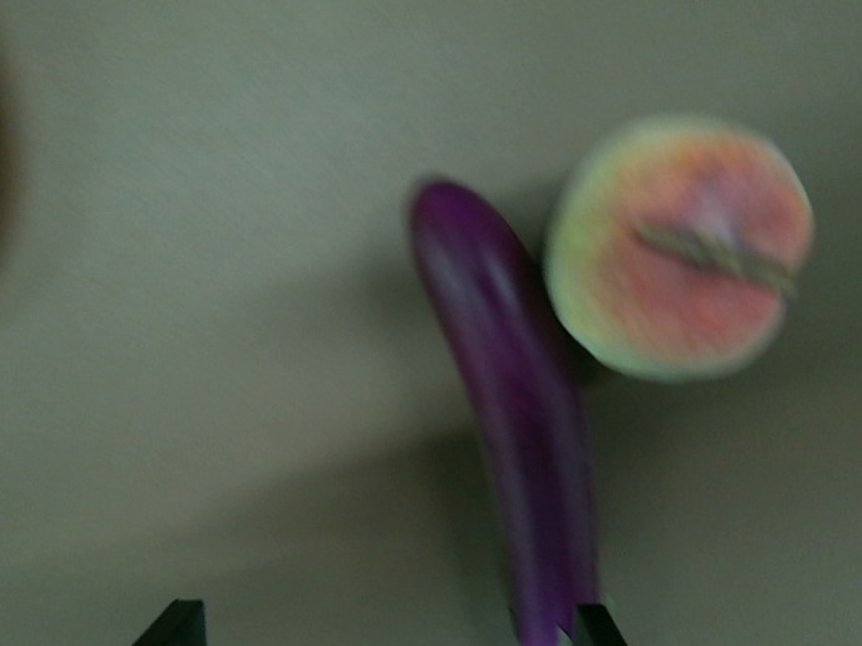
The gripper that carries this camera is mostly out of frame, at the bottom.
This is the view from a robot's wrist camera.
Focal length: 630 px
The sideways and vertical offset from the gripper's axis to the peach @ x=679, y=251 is 9 centimetres to the right and 10 centimetres up.
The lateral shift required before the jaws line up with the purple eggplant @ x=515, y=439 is 4 centimetres to the right.
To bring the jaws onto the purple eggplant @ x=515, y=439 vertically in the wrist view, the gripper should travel 4 centimetres up.
